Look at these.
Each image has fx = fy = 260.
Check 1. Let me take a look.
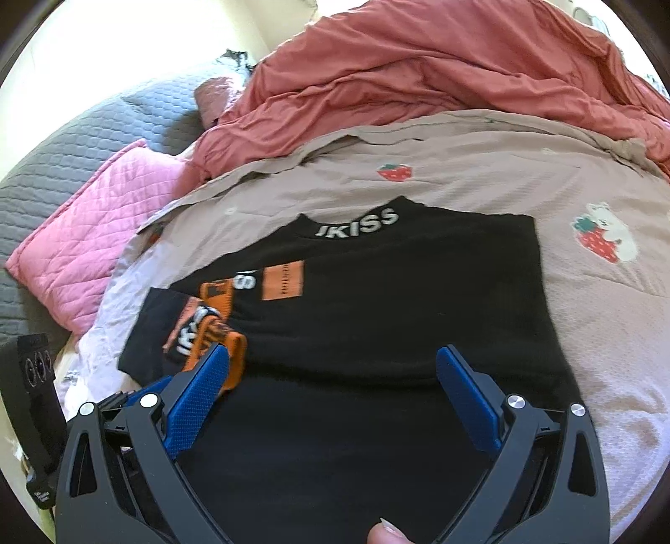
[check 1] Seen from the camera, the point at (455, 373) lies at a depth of 3.6 inches.
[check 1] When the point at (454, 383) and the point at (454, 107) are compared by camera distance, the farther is the point at (454, 107).
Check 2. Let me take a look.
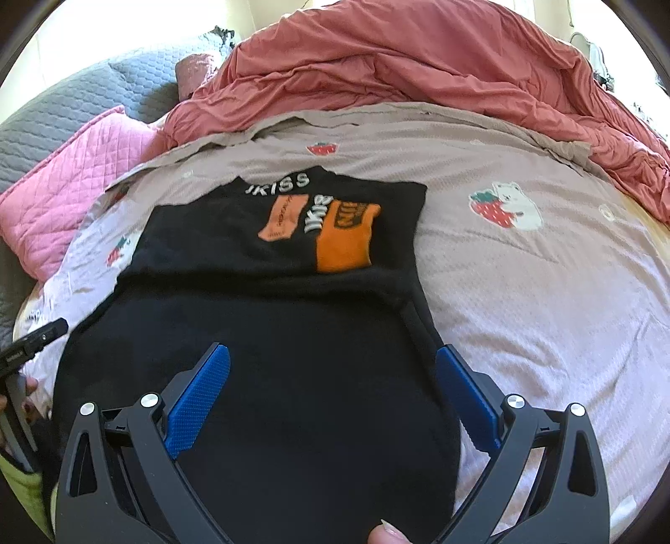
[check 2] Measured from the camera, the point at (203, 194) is 15.1 inches away.
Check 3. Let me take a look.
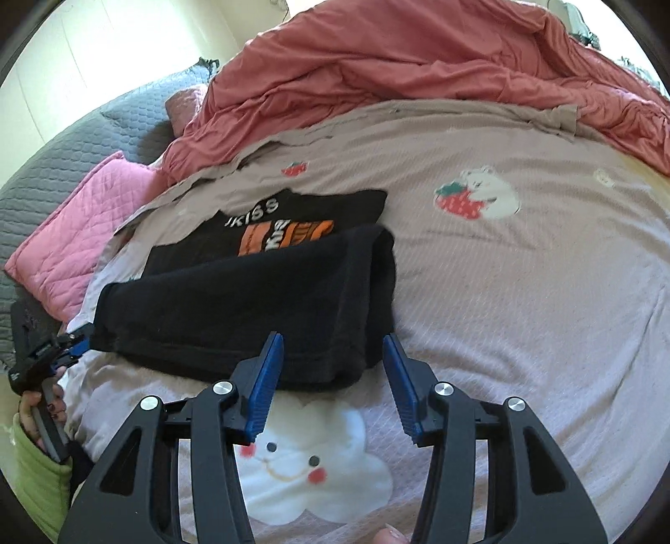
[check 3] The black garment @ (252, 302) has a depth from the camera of 8.0 inches.
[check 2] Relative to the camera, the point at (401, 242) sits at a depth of 8.9 inches.
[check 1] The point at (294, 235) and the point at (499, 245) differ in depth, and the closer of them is the point at (499, 245).
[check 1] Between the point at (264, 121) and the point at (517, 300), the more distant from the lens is the point at (264, 121).
